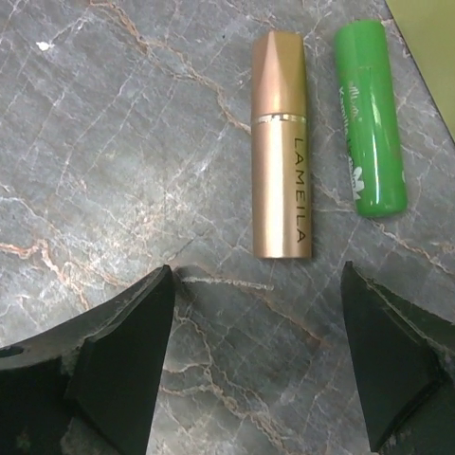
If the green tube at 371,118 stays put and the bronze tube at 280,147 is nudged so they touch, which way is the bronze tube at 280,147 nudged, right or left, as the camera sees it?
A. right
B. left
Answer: A. right
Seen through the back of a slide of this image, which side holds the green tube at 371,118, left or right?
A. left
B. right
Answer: A. left
